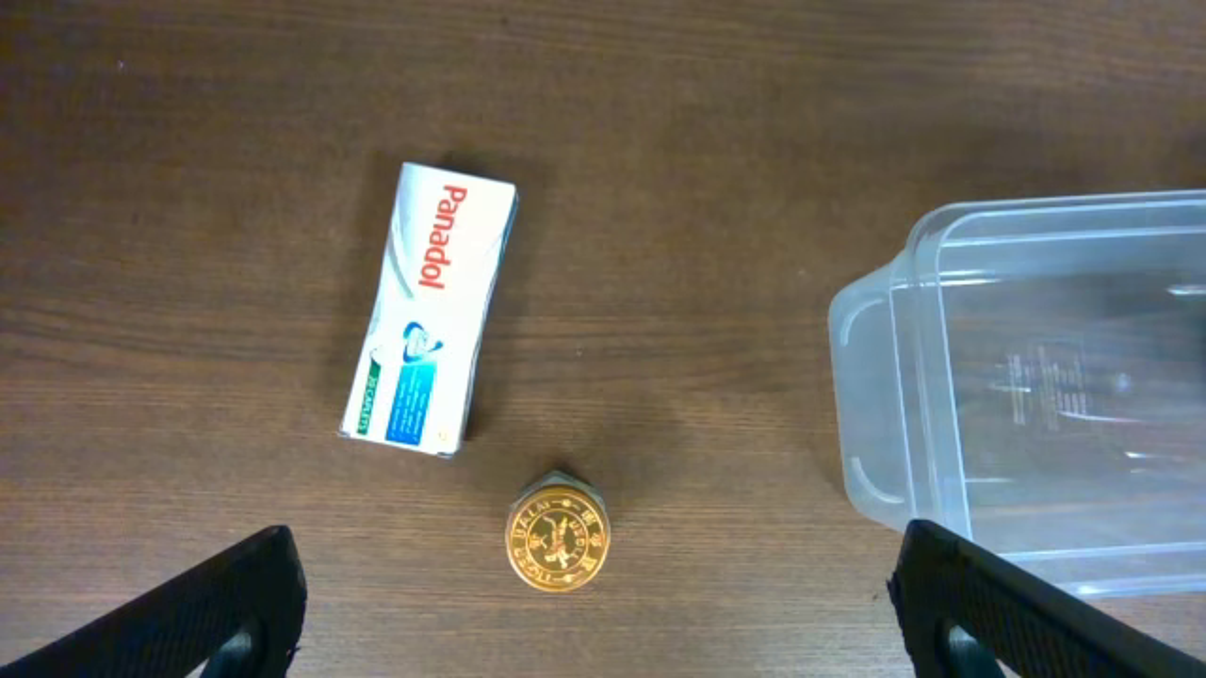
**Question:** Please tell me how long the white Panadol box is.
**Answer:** approximately 12.0cm

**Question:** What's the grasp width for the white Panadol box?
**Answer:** approximately 4.6cm

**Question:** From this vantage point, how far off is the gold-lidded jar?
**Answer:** approximately 23.1cm

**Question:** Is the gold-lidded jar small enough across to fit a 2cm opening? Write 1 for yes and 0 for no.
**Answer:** 0

